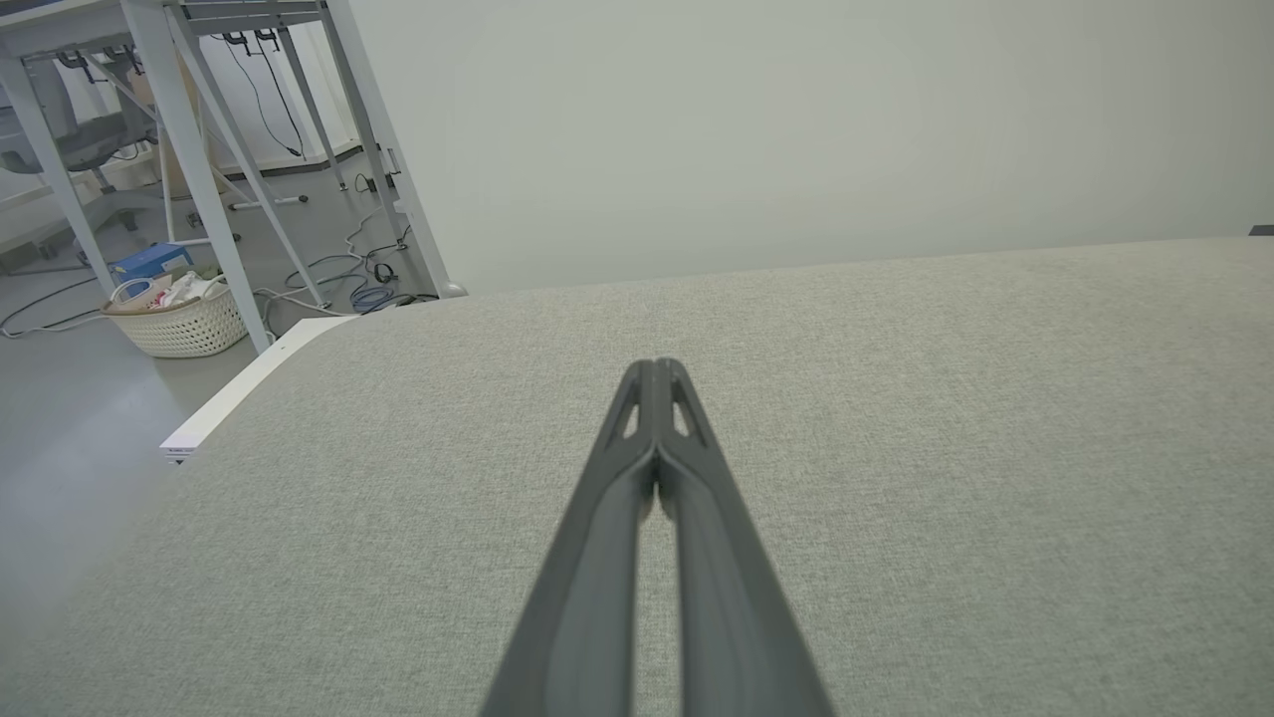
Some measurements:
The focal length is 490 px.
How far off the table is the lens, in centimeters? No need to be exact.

22

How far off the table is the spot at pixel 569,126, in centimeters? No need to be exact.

9

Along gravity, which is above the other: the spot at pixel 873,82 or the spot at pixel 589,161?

spot at pixel 873,82

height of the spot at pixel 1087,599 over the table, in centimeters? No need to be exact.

0

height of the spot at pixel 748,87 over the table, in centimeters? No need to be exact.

11

